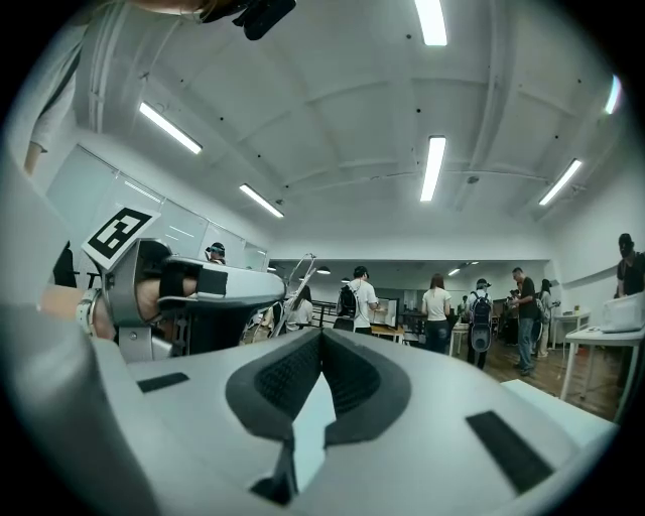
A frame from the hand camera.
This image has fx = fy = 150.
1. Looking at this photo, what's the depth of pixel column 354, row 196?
12 feet
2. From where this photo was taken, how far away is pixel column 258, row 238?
15 feet
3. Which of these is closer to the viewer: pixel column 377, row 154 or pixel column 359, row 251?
Pixel column 377, row 154
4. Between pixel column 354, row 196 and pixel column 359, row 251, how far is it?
5 feet
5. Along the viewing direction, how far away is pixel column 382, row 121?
6 feet
